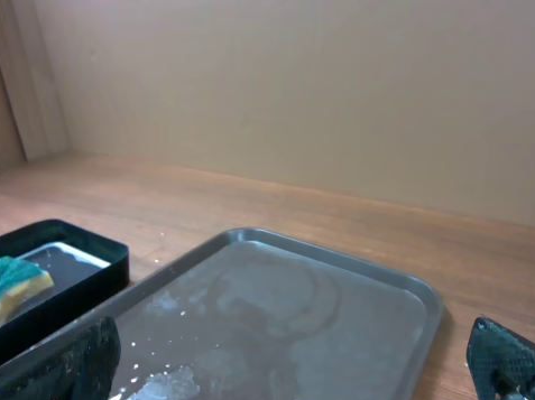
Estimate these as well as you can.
The sponge within 800 mm of the fingers' ends? True or false?
true
Is the black tray @ x=86, y=285 leftwards compared to the claw? True or false?
true
Compute the distance along the gripper's forward axis from the finger tips to the black tray @ x=86, y=285.
230 mm
